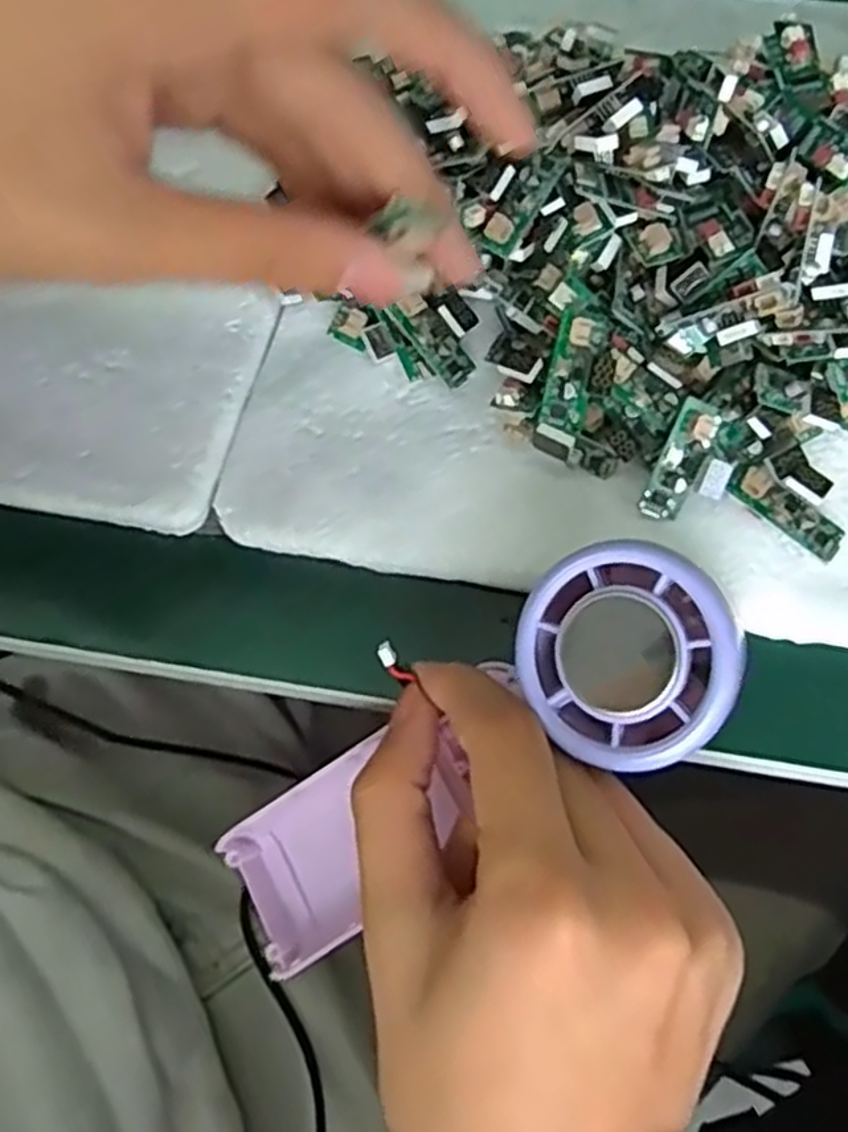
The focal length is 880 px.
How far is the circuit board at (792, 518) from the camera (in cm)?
28.1
